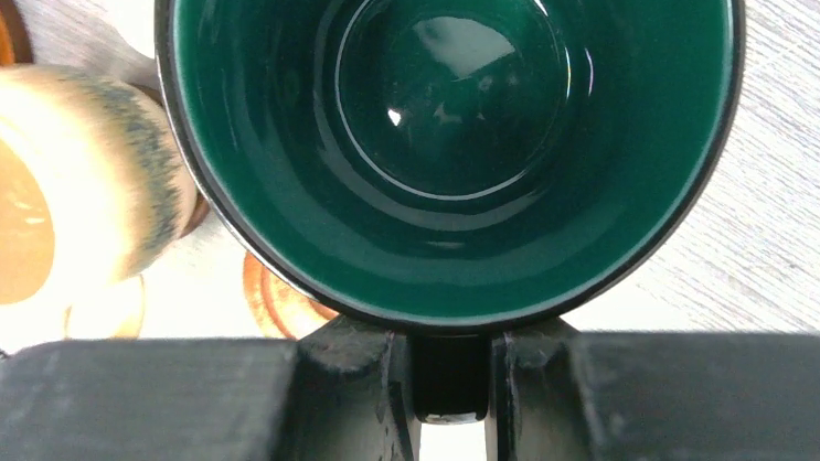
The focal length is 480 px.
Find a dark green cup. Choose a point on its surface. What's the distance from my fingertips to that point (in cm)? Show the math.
Where the fingertips would meet: at (452, 260), depth ≈ 14.9 cm
Dark green cup: at (449, 92), depth ≈ 14.5 cm
Forward = object depth - fingertip depth = 14.5 - 14.9 = -0.4 cm
Right of the fingertips ≈ -0.1 cm
Down from the fingertips ≈ -5.2 cm
Straight-line distance = sqrt(forward^2 + right^2 + down^2) = sqrt((-0.4)^2 + (-0.1)^2 + (-5.2)^2) = 5.2 cm
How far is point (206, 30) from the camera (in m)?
0.084
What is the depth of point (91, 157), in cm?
17.8
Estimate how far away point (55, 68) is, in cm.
19.5
